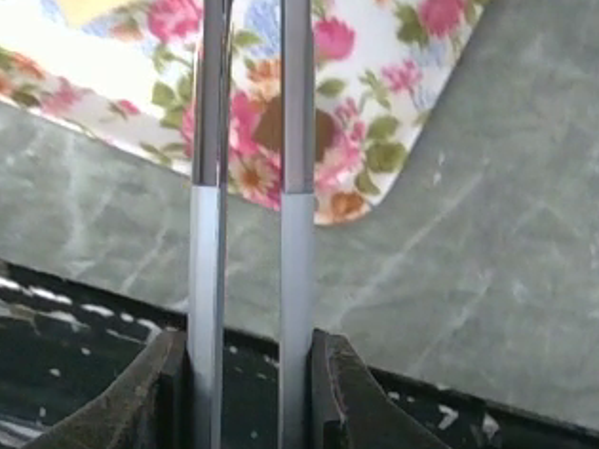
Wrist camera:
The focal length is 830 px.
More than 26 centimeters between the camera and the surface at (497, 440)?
yes

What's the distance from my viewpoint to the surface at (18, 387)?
32.5 centimeters

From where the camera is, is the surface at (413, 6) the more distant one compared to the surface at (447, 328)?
no

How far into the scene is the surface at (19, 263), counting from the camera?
30.6 centimeters

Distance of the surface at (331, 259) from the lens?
30.6 centimeters

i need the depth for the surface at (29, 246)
30.4 centimeters

